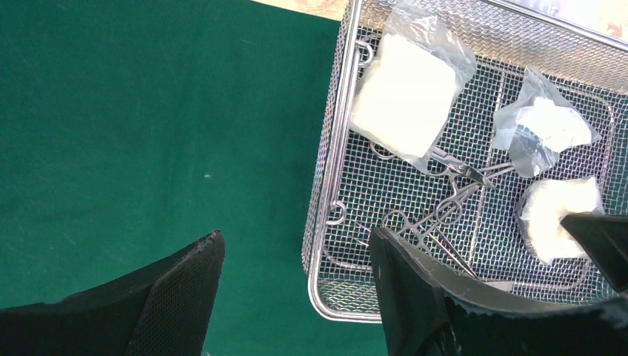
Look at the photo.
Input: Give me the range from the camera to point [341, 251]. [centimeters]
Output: 28.7 centimeters
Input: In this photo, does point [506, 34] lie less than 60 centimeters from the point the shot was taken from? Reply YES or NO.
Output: YES
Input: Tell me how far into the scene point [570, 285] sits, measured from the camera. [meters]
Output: 0.345 meters
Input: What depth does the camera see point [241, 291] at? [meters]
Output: 0.270 meters
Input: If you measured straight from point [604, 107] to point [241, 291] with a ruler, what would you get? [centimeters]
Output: 42.3 centimeters
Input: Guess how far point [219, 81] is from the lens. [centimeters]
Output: 25.8 centimeters
